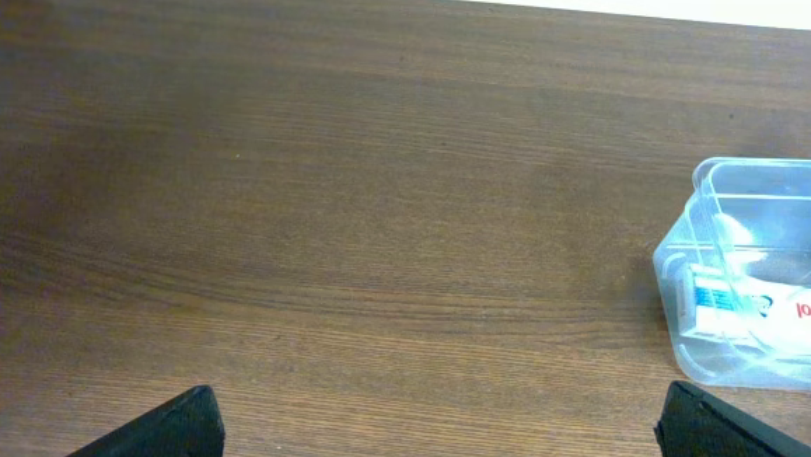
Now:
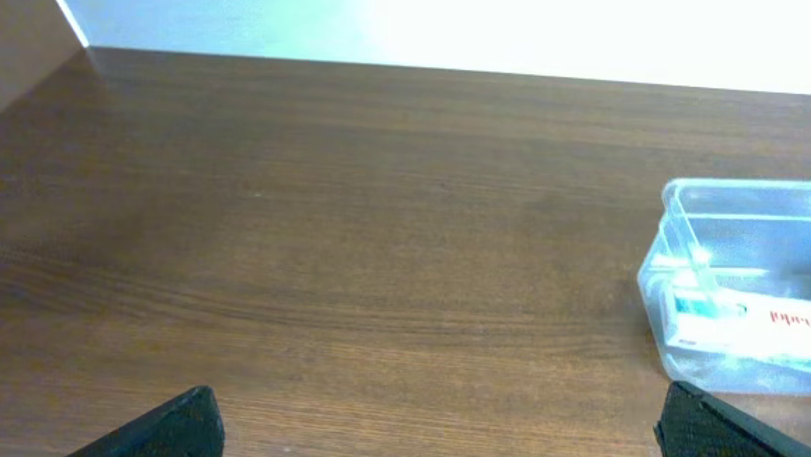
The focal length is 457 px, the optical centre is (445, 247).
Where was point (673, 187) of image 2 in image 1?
[707, 166]
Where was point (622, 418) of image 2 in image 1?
[629, 413]
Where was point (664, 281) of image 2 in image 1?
[683, 264]
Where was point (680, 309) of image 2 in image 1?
[700, 300]
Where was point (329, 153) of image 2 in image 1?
[317, 105]
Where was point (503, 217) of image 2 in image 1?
[509, 184]
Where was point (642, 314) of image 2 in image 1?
[655, 298]
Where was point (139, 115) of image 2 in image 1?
[100, 56]
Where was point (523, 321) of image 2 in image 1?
[528, 305]
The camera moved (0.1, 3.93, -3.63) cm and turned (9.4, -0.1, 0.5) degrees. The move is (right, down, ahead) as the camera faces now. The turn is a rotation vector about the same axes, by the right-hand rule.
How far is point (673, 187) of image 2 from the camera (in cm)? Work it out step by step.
Same point in image 1: (707, 166)
Lens distortion: small
Corrected for the turn = (707, 166) rotated by (-9.4, 0.1, -0.5) degrees = (704, 240)
Parallax in y = 240 - 187 = 53 px
Pixels from centre = 240 - 247 = -7 px
Depth = (focal length * move down - pixels from centre * move ahead) / parallax = (457 * 3.93 - (-7) * (-3.63)) / 53 = (1796.01 - 25.41) / 53 = 1770.6 / 53 = 33.4 cm
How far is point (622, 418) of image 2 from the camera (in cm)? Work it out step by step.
Same point in image 1: (629, 413)
Lens distortion: small
Corrected for the turn = (629, 413) rotated by (-9.4, 0.1, -0.5) degrees = (646, 502)
Parallax in y = 502 - 418 = 84 px
Pixels from centre = 502 - 247 = 255 px
Depth = (focal length * move down - pixels from centre * move ahead) / parallax = (457 * 3.93 - 255 * (-3.63)) / 84 = (1796.01 - (-925.65)) / 84 = 2721.66 / 84 = 32.4 cm
